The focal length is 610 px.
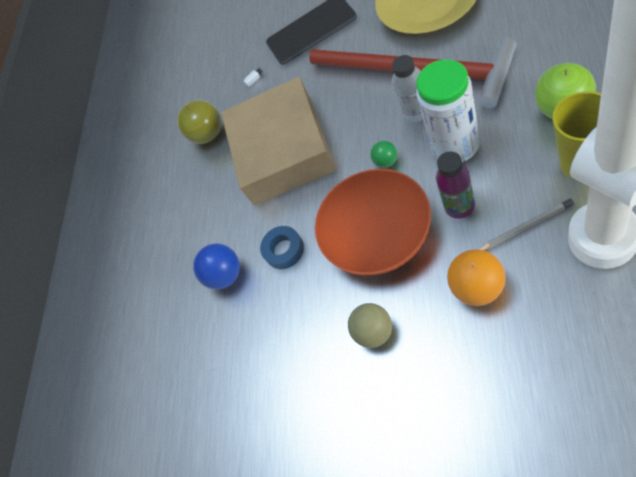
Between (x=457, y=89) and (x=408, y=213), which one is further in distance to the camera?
(x=408, y=213)

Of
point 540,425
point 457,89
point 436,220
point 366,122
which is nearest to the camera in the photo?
point 540,425

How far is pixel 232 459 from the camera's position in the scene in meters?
0.78

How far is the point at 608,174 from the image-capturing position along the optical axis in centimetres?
58.4

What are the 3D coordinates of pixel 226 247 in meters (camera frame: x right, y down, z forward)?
(-0.130, 0.013, 0.866)

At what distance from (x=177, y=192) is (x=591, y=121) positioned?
63.2 cm

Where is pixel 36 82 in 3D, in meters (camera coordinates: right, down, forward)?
(-0.489, -0.271, 1.051)

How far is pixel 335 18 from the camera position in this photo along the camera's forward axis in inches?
41.76

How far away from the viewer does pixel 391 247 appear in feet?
2.73

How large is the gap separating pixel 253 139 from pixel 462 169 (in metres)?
0.34

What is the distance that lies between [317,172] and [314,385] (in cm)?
31.9

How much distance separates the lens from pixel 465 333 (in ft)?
2.47

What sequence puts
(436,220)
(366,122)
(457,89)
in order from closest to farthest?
(457,89) < (436,220) < (366,122)

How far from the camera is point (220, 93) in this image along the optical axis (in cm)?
108.1

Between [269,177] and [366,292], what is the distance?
0.23 metres

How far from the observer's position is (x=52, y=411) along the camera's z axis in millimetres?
894

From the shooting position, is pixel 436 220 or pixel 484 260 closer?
pixel 484 260

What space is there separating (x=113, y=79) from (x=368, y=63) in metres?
0.53

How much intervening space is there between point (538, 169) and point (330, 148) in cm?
31.1

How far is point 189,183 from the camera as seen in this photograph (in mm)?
1009

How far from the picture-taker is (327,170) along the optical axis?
0.92 m

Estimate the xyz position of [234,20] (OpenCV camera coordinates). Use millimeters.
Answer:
(-160, -417, 1158)

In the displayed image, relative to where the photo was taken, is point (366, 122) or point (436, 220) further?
point (366, 122)
